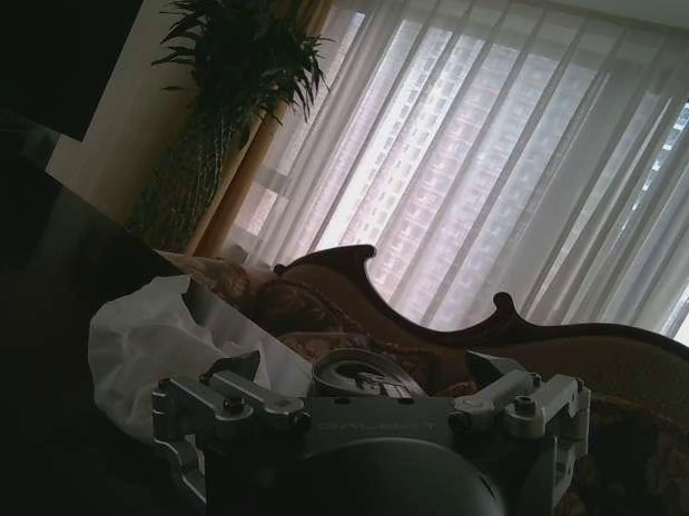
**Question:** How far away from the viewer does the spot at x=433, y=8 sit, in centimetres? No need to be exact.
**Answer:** around 242 cm

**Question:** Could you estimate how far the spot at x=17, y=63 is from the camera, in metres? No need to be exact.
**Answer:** around 1.91 m

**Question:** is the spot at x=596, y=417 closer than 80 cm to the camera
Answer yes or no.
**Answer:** no

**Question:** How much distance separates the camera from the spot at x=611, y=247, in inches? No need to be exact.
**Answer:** around 77 in

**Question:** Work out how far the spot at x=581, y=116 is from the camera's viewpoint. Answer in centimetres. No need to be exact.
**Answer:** around 207 cm

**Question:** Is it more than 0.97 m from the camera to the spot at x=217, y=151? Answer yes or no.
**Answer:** yes

